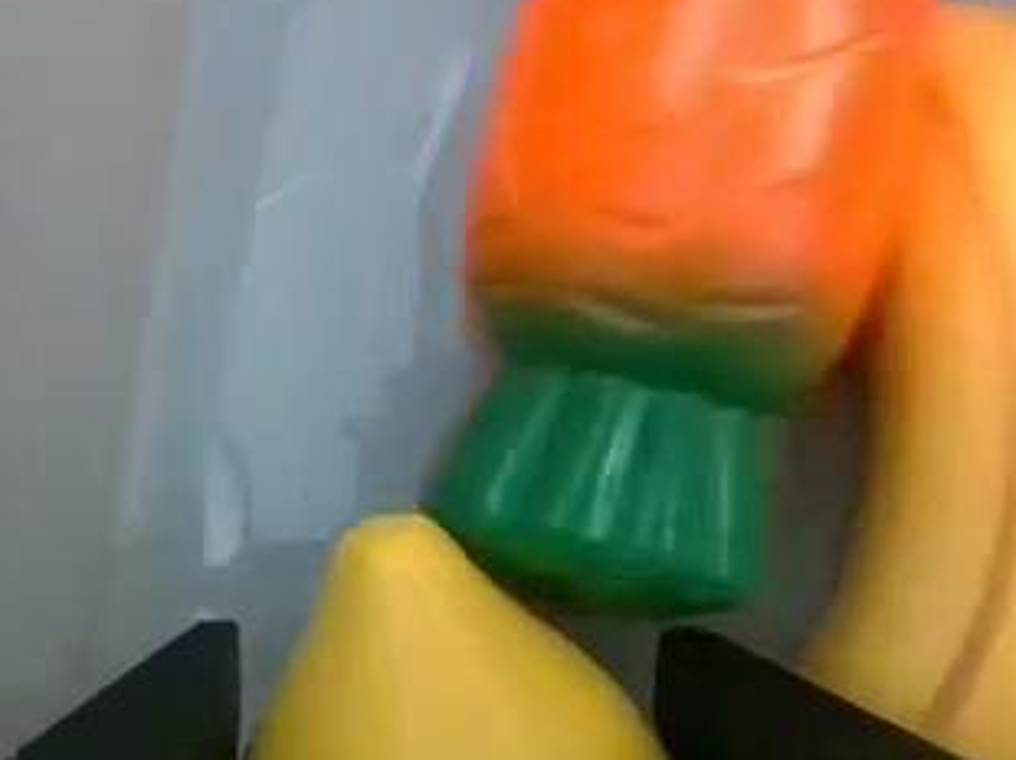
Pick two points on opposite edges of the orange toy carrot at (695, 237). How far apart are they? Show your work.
Real size ≈ 3.4 cm
Endpoints: (472, 188), (875, 278)
Size in the image = sqrt((875 - 472)^2 + (278 - 188)^2) = 413 px
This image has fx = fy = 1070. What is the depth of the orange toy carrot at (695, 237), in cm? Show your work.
Distance from the camera = focal length * real size / size in the image = 1070 * 3.4 / 413 = 8.8 cm
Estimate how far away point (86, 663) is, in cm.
12.8
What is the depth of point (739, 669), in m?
0.09
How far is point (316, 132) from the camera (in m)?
0.12
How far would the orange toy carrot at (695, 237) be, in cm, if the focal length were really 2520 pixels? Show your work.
Distance from the camera = focal length * real size / size in the image = 2520 * 3.4 / 413 = 20.7 cm
